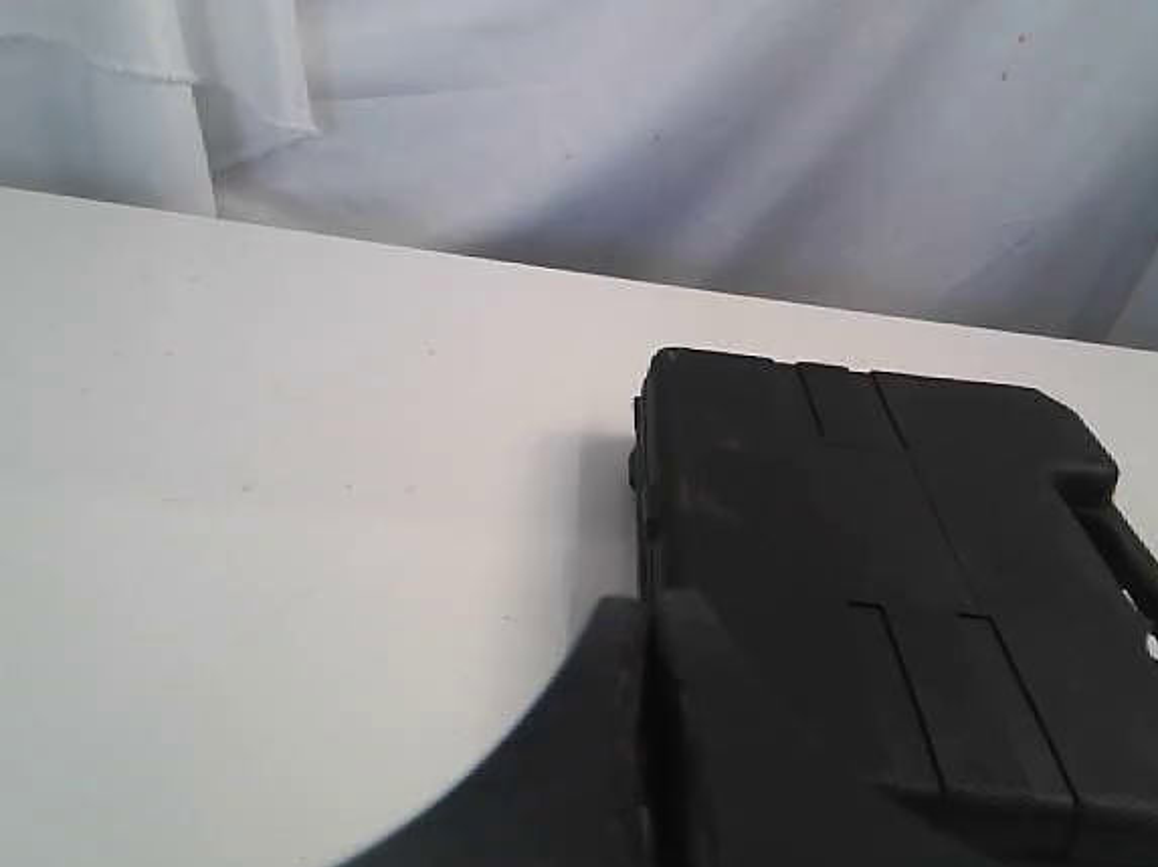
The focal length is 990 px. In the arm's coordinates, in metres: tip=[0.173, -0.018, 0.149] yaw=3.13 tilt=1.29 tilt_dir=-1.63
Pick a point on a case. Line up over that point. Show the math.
Case: pixel (950, 607)
Going straight down, the gripper lands: below the image
Error right in the image ≈ 0.125 m
Error up in the image ≈ 0.162 m
Image right, in the arm's axes = (cos(yaw), sin(yaw)) = (cos(3.13), sin(3.13)) = (-1.000, 0.012)
Image up, in the arm's axes = (-sin(yaw), cos(yaw)) = (-0.012, -1.000)
Move = error right × image right + error up × image up = 0.125 × (-1.000, 0.012) + 0.162 × (-0.012, -1.000) = (-0.127, -0.161) m
Target = tip + move = (0.173, -0.018) + (-0.127, -0.161) = (0.046, -0.179) m
Length of the move = √((-0.127)² + (-0.161)²) = 0.205 m
Lined up to begin with (within 0.02 m)? 0.205 ≥ 0.02, so no
